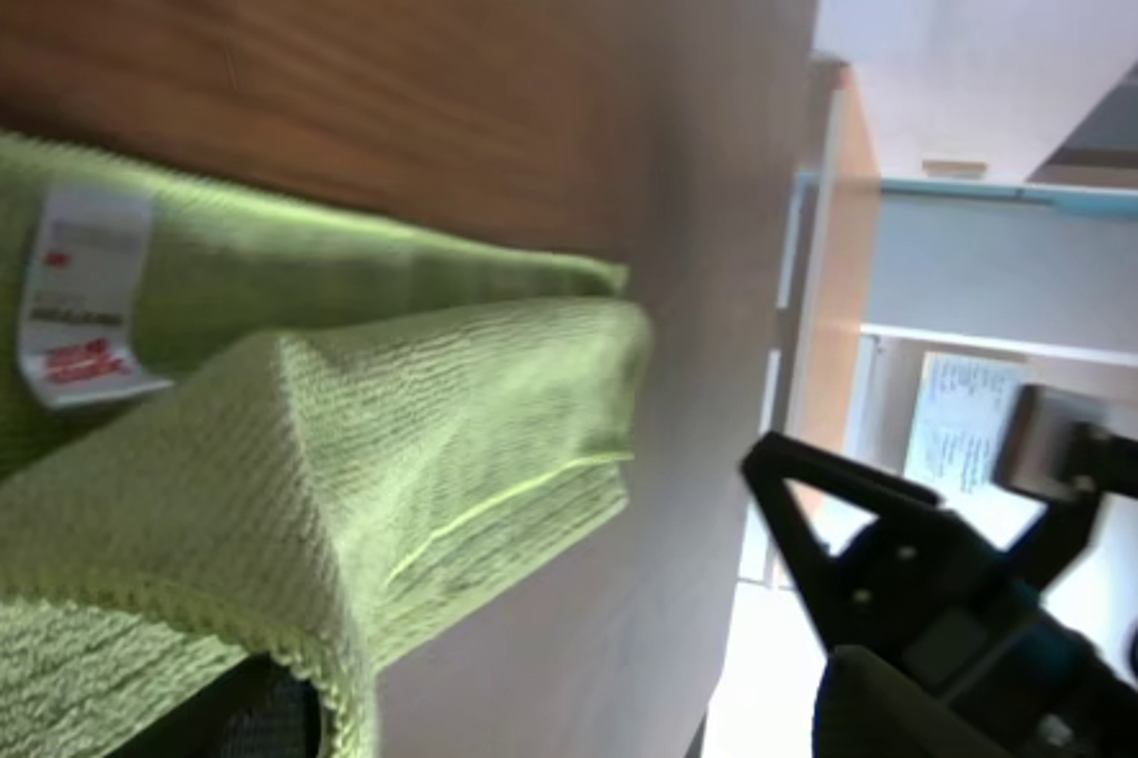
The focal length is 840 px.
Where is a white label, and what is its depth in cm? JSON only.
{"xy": [75, 358], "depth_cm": 14.2}
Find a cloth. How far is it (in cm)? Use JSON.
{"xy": [14, 566], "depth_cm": 9.6}
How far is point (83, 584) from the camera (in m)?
0.095
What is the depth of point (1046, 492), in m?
0.295
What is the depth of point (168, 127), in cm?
15.3
